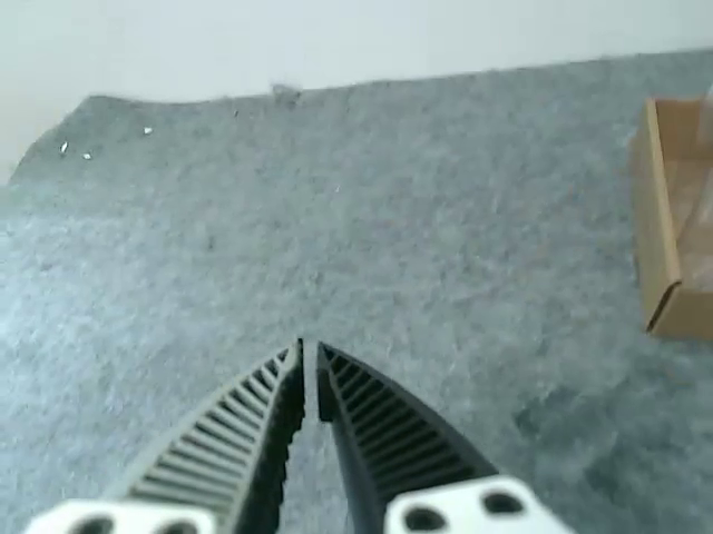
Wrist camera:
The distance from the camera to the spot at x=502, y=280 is 12.0 in.
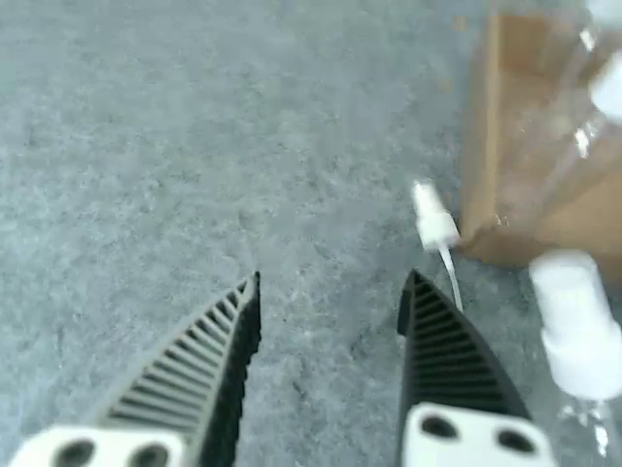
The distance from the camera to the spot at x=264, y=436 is 9.5 in.
